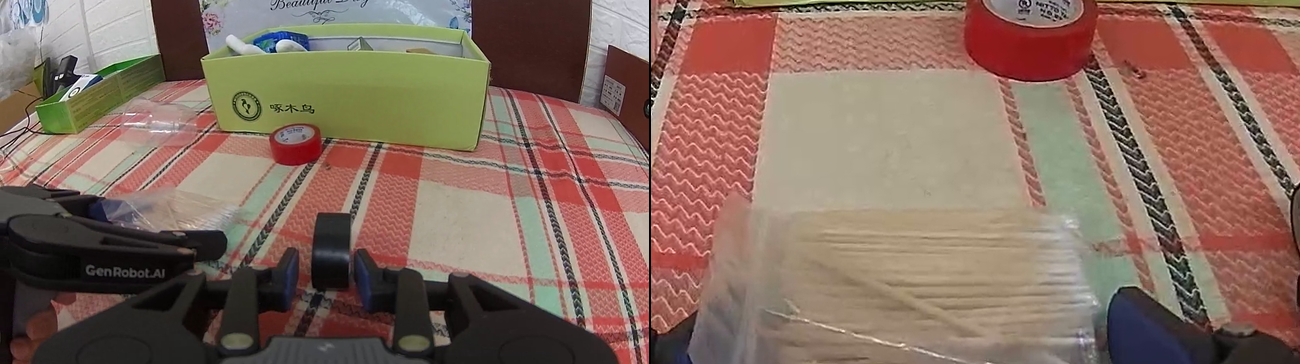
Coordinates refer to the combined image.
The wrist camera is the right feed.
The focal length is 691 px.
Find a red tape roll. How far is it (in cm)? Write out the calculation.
Pixel: (1030, 27)
Edges: (964, 17), (1093, 35)
Apparent size = √((1093 - 964)² + (35 - 17)²) = 130 px
Actual size ≈ 4.5 cm
Distance = focal length × actual size / apparent size = 691 × 4.5 / 130 = 23.9 cm
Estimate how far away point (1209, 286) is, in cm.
16.5
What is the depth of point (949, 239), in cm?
16.5
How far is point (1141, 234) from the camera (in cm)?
17.8
